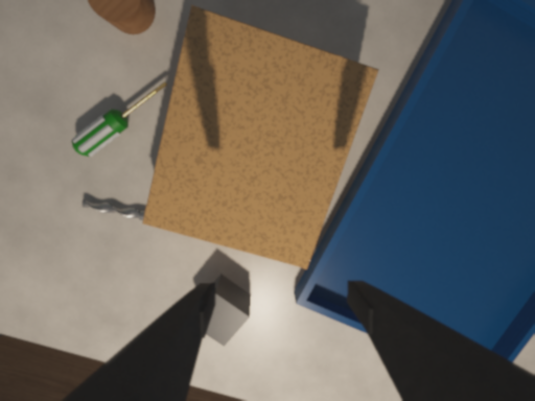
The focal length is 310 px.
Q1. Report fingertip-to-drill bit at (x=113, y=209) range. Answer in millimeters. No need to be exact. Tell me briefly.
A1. approx 176 mm

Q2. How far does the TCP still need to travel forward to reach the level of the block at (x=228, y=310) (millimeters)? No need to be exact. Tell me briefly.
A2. The block at (x=228, y=310) is 95 mm ahead.

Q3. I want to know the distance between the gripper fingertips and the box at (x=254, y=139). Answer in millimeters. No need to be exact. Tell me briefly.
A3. 101 mm, roughly.

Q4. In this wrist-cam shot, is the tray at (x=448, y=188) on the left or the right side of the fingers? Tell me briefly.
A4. I'm going with right.

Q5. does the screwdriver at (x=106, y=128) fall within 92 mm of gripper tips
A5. No

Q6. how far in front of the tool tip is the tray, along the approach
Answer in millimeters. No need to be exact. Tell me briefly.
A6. 114 mm ahead.

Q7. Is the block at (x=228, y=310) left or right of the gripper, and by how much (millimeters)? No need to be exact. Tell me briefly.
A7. Should be 37 mm to the left.

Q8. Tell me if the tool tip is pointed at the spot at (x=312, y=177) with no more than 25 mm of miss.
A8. No

